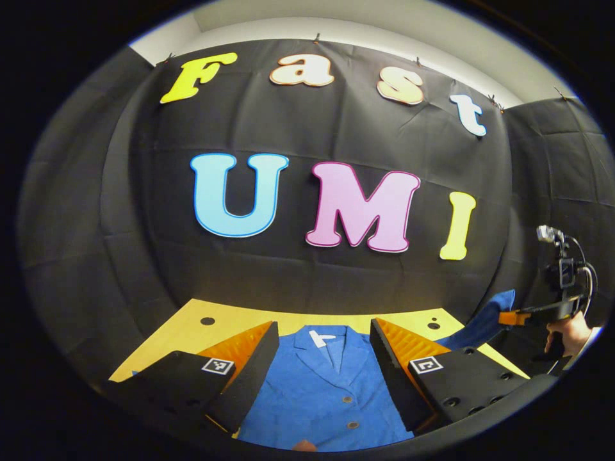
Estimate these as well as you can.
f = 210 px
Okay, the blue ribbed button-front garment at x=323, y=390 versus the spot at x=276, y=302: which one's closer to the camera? The blue ribbed button-front garment at x=323, y=390.
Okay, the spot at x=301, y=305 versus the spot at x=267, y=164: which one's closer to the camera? The spot at x=267, y=164.
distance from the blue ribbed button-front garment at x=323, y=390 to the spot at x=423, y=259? 620mm.
